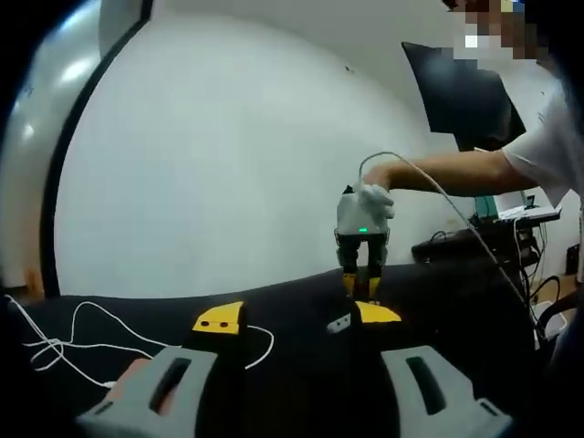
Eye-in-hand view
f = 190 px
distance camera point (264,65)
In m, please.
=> 0.807 m.
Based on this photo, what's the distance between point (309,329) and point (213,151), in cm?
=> Somewhere around 63.0 cm.
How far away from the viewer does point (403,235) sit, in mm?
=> Maybe 1171 mm.
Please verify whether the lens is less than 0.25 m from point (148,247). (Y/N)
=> N
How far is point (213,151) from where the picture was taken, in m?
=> Estimated at 0.617 m.
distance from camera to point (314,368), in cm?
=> Its depth is about 15.6 cm.
